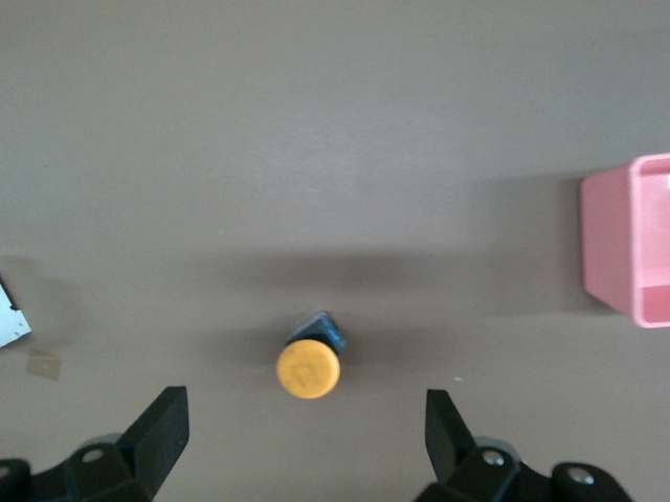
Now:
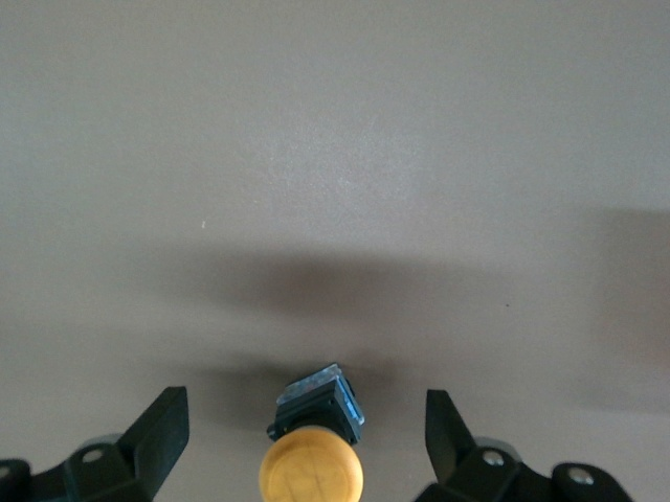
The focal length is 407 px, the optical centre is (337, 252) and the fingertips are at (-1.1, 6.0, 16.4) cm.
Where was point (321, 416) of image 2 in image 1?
[312, 336]
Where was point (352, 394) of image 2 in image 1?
[335, 328]
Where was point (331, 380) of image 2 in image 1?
[318, 319]
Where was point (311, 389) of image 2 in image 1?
[306, 327]
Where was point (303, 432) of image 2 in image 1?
[299, 342]
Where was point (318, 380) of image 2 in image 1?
[311, 321]
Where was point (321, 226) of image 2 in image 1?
[299, 221]
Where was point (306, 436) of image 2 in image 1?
[301, 344]
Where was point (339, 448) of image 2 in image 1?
[323, 350]
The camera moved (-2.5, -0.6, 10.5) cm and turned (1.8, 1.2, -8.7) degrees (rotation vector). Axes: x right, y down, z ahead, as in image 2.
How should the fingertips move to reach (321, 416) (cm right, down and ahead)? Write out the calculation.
Same point in image 1: (312, 336)
Lens distortion: small
Without the rotation = (312, 336) rotated by (-1.8, -1.2, 8.7) degrees = (290, 344)
Parallax in y = 344 - 416 = -72 px
Pixels from centre = 344 - 252 = 92 px
Depth = (focal length * move down - pixels from centre * move ahead) / parallax = (407 * (-0.6) - 92 * 10.5) / (-72) = (-244.2 - 966) / (-72) = -1210.2 / (-72) = 16.8 cm
Right of the camera = (x - centre x) * depth / focal length = (321 - 337) * 16.8 / 407 = -0.7 cm
Down from the camera = (y - centre y) * depth / focal length = (416 - 252) * 16.8 / 407 = 6.8 cm
From the fingertips = (right, down, depth) - fingertips = (-0.7, 6.8, 16.8) - (-1.1, 6.0, 16.4) = (0.4, 0.8, 0.4) cm
Between the fingers? yes
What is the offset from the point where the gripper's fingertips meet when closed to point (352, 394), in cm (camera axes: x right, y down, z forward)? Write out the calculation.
Same point in image 1: (335, 328)
Lens distortion: small
Without the rotation = (335, 328) rotated by (-1.8, -1.2, 8.7) degrees = (314, 339)
Parallax in y = 339 - 394 = -55 px
Pixels from centre = 339 - 252 = 87 px
Depth = (focal length * move down - pixels from centre * move ahead) / parallax = (407 * (-0.6) - 87 * 10.5) / (-55) = (-244.2 - 913.5) / (-55) = -1157.7 / (-55) = 21.0 cm
Right of the camera = (x - centre x) * depth / focal length = (352 - 337) * 21.0 / 407 = 0.8 cm
Down from the camera = (y - centre y) * depth / focal length = (394 - 252) * 21.0 / 407 = 7.3 cm
From the fingertips = (right, down, depth) - fingertips = (0.8, 7.3, 21.0) - (-1.1, 6.0, 16.4) = (1.9, 1.3, 4.6) cm
Between the fingers? no
